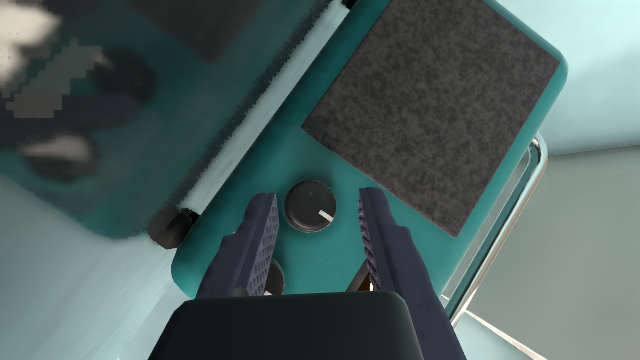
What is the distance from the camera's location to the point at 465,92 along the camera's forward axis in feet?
0.709

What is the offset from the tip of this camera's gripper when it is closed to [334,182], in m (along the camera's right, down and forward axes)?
(0.009, -0.011, 0.034)

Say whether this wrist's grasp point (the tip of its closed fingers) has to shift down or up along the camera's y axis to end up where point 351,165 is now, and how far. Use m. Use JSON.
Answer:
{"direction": "up", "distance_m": 0.020}

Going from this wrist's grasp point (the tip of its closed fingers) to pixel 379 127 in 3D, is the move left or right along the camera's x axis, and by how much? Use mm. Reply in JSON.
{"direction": "right", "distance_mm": 34}

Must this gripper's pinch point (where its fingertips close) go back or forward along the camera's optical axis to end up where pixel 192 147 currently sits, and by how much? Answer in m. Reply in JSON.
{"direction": "back", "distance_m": 0.022}

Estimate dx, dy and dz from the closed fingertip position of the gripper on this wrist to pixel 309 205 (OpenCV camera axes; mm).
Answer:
(-4, 0, 14)

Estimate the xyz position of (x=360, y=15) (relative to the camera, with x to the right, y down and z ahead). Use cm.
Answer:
(2.4, -9.7, 21.5)

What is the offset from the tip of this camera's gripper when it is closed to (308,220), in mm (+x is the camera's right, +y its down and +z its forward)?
(-5, 8, 14)

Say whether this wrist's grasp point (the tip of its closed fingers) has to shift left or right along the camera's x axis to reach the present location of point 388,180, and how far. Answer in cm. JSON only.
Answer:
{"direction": "right", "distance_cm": 3.9}

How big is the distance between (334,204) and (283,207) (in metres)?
0.026

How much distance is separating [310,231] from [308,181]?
0.98 inches

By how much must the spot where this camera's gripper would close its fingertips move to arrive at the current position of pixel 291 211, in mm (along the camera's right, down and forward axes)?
(-13, 3, 13)

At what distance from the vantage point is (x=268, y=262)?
0.442 feet

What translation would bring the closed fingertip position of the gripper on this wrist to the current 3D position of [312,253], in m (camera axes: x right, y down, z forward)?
(-0.003, 0.027, 0.029)

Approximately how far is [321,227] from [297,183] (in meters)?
0.025

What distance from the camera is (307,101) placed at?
0.673 ft

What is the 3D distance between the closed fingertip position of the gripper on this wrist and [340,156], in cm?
4.4

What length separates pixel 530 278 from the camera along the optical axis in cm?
52.9

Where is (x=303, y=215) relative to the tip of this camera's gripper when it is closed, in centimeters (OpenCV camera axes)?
(-0.7, 0.5, 1.4)

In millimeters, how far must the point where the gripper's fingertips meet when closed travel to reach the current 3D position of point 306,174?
36
